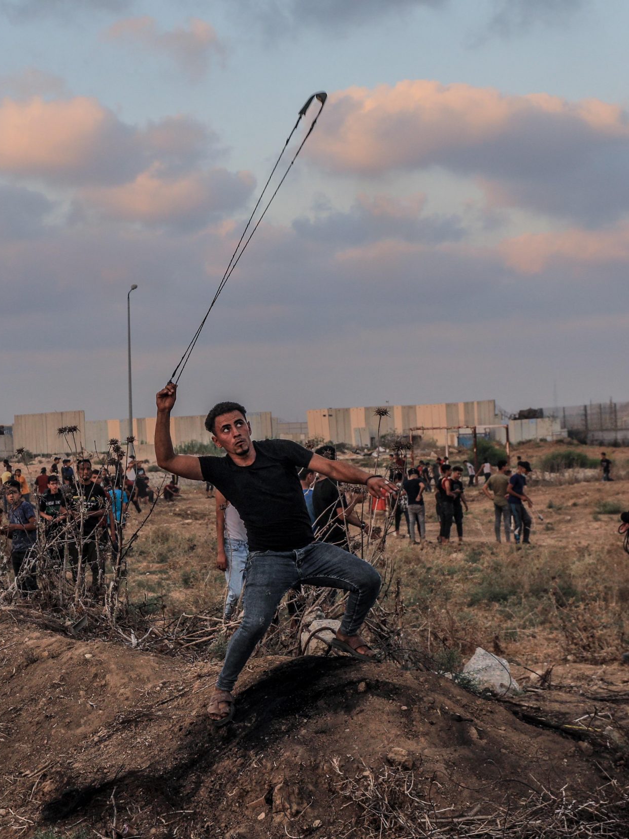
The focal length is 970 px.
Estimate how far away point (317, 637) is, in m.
6.160
